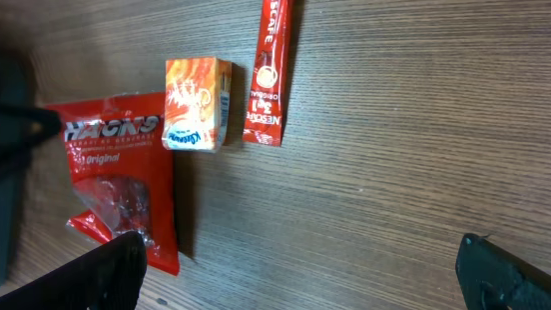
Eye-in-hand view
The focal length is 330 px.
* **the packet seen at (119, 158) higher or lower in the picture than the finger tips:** higher
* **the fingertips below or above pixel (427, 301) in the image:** above
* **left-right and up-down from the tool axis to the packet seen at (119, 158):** 6 inches to the left, 3 inches down
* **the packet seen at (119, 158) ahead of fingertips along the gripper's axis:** 7 inches
